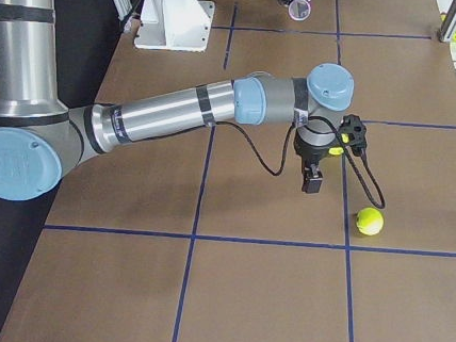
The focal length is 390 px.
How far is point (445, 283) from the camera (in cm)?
95.3
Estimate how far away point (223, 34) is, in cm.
145.7
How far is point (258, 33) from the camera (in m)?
1.461
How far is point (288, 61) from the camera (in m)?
1.382
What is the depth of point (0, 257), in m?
1.023
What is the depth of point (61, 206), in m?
1.065
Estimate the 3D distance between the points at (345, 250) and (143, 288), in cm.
50.7
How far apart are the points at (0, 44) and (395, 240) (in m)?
0.937
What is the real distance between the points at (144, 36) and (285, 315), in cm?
104.9
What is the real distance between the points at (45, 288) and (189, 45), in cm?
86.1
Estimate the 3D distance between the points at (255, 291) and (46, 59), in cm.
68.2
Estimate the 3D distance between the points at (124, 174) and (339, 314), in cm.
68.5
